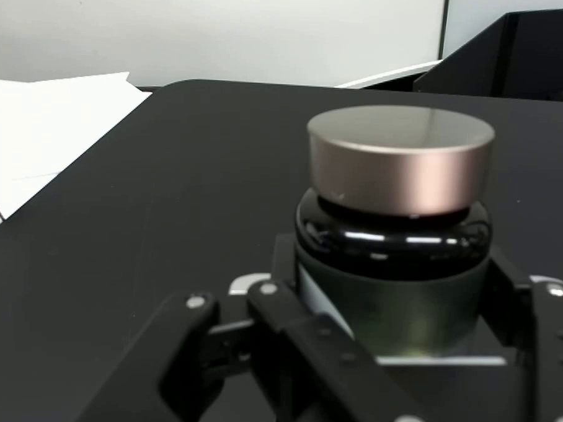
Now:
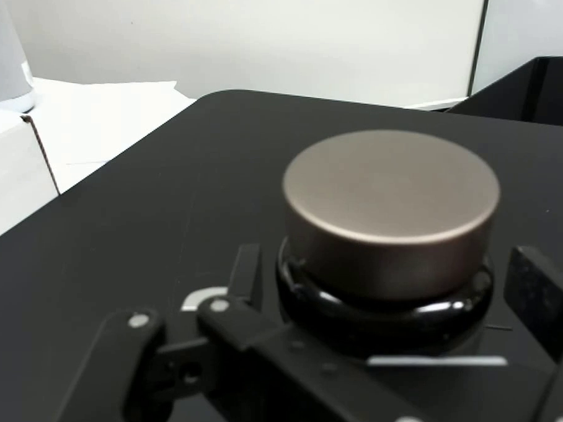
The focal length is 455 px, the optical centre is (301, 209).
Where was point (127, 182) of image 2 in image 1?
[77, 199]
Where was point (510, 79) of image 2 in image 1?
[481, 39]
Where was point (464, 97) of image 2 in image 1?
[436, 61]
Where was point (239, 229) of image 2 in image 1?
[198, 247]
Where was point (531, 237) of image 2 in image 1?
[502, 233]
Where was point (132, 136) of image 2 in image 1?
[83, 141]
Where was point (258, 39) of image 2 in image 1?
[217, 12]
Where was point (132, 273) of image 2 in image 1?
[85, 309]
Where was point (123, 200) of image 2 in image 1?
[73, 221]
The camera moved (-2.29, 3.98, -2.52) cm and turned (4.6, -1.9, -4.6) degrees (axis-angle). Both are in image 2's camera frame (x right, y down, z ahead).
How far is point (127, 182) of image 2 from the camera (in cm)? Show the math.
Same point in image 1: (77, 199)
Lens distortion: small
Without the rotation = (77, 199) rotated by (-4.6, 1.9, 4.6) degrees = (96, 218)
Parallax in y = 218 - 182 = 36 px
Pixels from centre = 218 - 209 = 9 px
Depth = (focal length · move down - pixels from centre · move ahead) / parallax = (455 · 3.98 - 9 · (-2.52)) / 36 = (1810.9 - (-22.68)) / 36 = 1833.58 / 36 = 50.9 cm
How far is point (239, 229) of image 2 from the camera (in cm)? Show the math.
Same point in image 1: (198, 247)
Lens distortion: small
Without the rotation = (198, 247) rotated by (-4.6, 1.9, 4.6) degrees = (209, 276)
Parallax in y = 276 - 229 = 47 px
Pixels from centre = 276 - 209 = 67 px
Depth = (focal length · move down - pixels from centre · move ahead) / parallax = (455 · 3.98 - 67 · (-2.52)) / 47 = (1810.9 - (-168.84)) / 47 = 1979.74 / 47 = 42.1 cm
